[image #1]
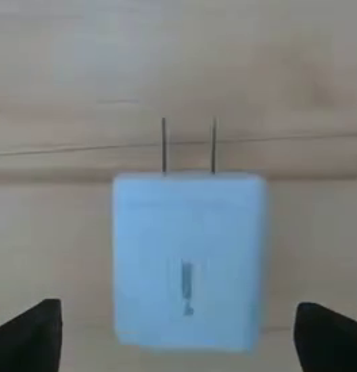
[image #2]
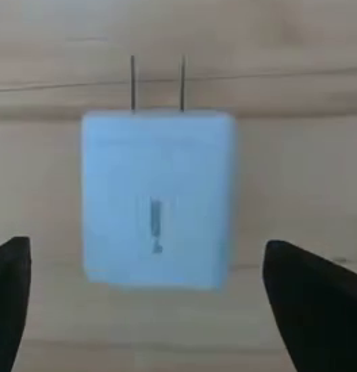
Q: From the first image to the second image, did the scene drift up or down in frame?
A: up
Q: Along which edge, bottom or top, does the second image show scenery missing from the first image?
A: bottom
